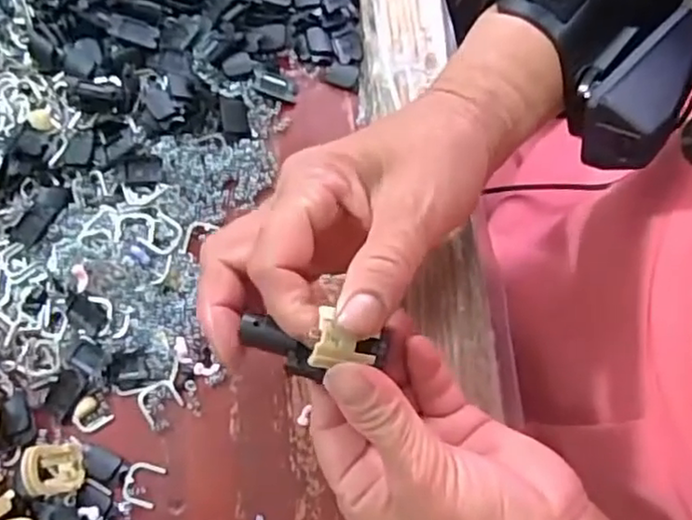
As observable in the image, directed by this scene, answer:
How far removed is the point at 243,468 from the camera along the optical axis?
11.55 inches

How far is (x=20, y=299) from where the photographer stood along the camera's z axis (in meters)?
0.320

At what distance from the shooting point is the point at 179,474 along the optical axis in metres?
0.293

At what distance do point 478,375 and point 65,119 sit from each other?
244 millimetres

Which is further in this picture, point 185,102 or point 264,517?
point 185,102

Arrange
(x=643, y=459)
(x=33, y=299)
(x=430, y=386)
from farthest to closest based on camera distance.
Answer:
(x=33, y=299), (x=643, y=459), (x=430, y=386)

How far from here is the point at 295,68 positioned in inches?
14.39

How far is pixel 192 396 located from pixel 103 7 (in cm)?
21.0

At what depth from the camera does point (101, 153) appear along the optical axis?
33.8cm

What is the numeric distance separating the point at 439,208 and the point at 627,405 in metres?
0.141

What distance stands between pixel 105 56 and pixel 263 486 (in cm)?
23.3

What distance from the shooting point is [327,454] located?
9.62 inches

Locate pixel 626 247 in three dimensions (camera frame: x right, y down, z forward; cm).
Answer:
(13.4, -0.5, 32.0)

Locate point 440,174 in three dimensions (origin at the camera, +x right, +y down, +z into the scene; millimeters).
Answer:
(32, -28, 228)

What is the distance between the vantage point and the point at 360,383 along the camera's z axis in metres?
0.212

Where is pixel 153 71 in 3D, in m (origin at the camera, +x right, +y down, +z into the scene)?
(-0.101, -0.098, 0.358)

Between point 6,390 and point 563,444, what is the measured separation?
27.7 centimetres

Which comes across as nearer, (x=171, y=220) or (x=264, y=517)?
(x=264, y=517)

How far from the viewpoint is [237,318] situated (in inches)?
9.64

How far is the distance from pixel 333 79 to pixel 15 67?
171 millimetres

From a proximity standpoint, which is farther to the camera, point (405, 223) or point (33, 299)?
point (33, 299)

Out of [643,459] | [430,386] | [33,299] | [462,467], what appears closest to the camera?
[462,467]

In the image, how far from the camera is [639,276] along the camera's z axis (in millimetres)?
306
